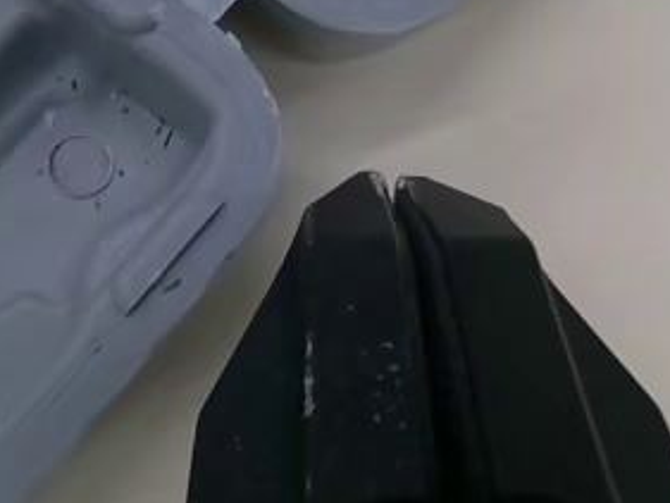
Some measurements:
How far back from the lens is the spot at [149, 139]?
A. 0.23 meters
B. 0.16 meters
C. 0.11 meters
C.
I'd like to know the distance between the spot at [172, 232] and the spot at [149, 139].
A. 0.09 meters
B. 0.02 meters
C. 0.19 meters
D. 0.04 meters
B.
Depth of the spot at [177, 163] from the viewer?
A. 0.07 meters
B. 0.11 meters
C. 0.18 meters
B.
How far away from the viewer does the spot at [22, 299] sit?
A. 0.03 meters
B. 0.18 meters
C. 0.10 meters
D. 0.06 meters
C.
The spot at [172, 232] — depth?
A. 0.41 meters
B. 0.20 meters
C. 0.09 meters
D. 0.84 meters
C.
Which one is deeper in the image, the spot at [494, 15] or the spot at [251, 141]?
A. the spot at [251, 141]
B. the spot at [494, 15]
B.
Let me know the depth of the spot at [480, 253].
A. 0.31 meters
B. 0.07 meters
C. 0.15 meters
B.
